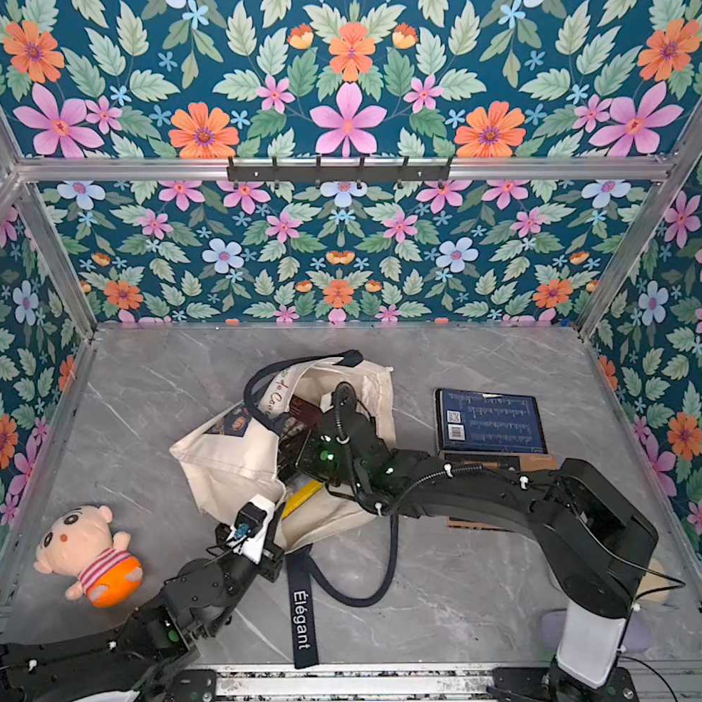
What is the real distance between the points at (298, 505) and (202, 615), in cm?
32.0
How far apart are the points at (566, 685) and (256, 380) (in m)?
0.597
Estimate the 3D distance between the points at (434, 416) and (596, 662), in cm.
52.4
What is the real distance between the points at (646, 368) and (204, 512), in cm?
91.6
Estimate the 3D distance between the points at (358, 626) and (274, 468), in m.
0.308
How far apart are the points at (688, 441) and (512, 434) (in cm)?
30.6
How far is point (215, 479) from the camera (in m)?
0.881
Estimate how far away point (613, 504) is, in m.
0.515
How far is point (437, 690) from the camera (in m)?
0.768
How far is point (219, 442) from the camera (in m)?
0.845
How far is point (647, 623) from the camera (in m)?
0.822
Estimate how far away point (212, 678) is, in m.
0.764
